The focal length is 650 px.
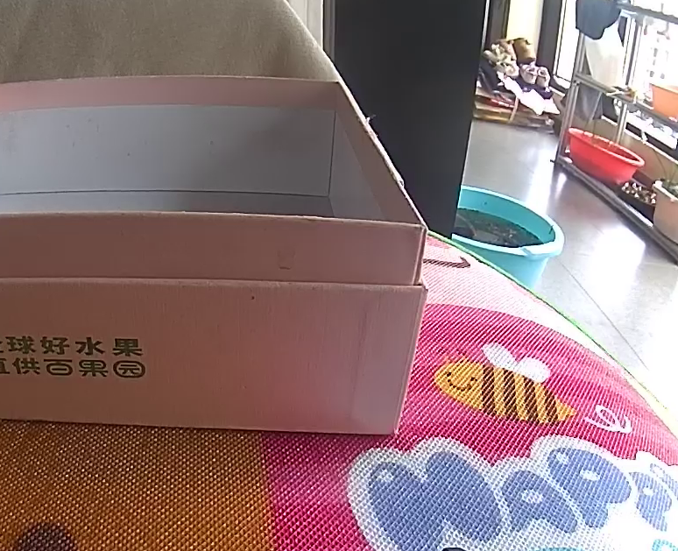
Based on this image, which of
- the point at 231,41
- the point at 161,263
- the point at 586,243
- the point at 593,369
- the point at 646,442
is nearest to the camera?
the point at 161,263

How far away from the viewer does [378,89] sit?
986 millimetres

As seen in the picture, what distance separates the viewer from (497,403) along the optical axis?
21.7 centimetres

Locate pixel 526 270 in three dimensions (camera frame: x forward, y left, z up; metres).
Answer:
(1.364, -0.402, 0.022)

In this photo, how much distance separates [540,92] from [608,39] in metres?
0.893

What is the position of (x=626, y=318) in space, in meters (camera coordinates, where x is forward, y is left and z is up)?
(1.521, -0.720, -0.077)

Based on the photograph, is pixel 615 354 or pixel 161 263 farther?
pixel 615 354

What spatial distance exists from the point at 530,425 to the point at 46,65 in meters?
0.385

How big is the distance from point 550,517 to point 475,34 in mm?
956

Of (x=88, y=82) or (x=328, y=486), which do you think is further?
(x=88, y=82)

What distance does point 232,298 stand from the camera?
16.8 centimetres

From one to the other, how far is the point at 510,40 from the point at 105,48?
131.70 inches

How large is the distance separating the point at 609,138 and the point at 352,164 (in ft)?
8.812

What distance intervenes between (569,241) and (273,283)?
185.3 cm

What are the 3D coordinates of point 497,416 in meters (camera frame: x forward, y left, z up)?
(0.211, -0.054, -0.045)

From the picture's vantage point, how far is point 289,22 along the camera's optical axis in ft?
1.395

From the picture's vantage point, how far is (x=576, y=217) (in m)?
2.081

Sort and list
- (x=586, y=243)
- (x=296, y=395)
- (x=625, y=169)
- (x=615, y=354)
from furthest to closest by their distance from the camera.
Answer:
(x=625, y=169) → (x=586, y=243) → (x=615, y=354) → (x=296, y=395)

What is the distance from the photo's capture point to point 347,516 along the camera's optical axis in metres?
0.165

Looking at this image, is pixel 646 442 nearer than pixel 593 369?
Yes

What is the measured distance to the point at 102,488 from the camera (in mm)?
162

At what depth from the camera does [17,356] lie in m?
0.168

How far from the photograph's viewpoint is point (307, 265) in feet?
0.548
